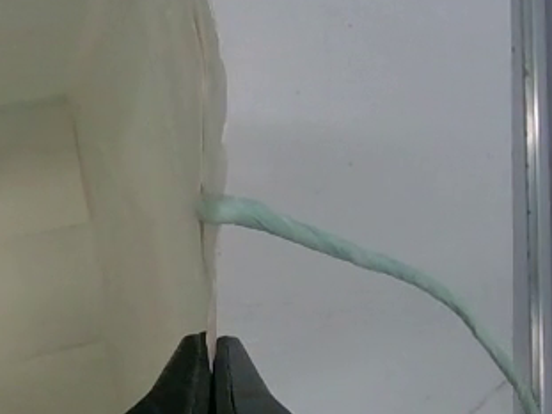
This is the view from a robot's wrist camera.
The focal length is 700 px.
Checking: how far is pixel (481, 366) from my camera right now? (Unit: millimeters) 443 mm
How far is pixel (105, 159) from pixel (70, 176)? (Unit: millimeters) 23 mm
How far off is pixel (45, 148) from whoever took this picture? (Unit: millimeters) 346 mm
Pixel (45, 148) to pixel (13, 297), how far? (Unit: millimeters) 77 mm
what depth is pixel (503, 226) at
(Unit: millimeters) 450 mm
Roughly how far is pixel (503, 226) from pixel (515, 347) in the actual scene? (Unit: millimeters) 84 mm
How far does the camera sit from pixel (13, 297)? (Unit: millimeters) 340 mm
